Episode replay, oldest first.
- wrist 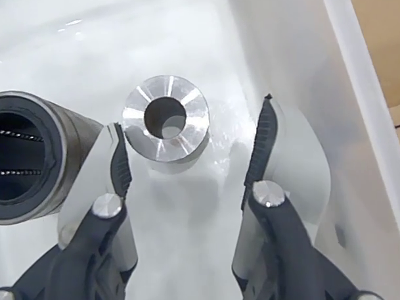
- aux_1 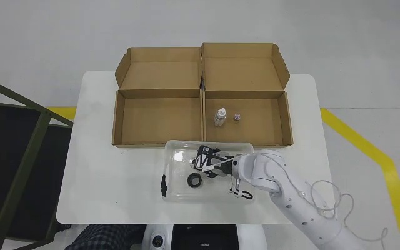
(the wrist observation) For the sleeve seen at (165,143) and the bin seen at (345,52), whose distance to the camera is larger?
the sleeve
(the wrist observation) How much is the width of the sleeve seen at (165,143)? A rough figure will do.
around 4 cm
